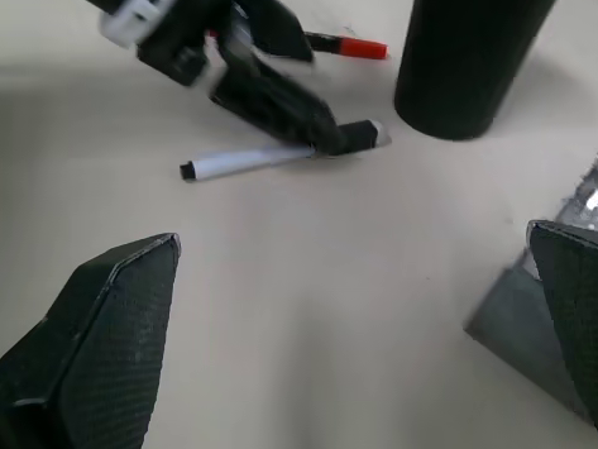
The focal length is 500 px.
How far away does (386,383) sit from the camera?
17.1 cm

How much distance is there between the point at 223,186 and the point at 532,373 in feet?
0.490

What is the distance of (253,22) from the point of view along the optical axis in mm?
229

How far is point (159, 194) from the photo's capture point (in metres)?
0.224

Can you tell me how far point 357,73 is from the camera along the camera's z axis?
0.325 meters

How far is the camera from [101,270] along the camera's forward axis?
0.074 metres

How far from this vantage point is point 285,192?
23.6 centimetres

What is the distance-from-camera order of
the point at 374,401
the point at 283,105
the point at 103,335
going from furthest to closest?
1. the point at 283,105
2. the point at 374,401
3. the point at 103,335

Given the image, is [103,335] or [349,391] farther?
[349,391]

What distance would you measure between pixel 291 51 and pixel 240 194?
8.3 cm

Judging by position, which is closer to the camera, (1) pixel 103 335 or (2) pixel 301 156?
(1) pixel 103 335

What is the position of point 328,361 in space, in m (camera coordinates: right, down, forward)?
(0.010, 0.048, 0.175)

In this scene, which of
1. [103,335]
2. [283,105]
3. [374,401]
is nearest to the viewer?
[103,335]

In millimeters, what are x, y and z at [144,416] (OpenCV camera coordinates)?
(-24, 30, 79)

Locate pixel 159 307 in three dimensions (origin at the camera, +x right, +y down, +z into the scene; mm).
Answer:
(-25, 15, 89)

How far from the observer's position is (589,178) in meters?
0.233

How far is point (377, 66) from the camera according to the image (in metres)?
0.334

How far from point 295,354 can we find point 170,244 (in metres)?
0.093

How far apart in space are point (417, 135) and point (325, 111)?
0.072 meters

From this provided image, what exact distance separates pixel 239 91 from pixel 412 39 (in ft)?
0.324

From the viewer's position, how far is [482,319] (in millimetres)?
186

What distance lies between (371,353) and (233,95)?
0.131m
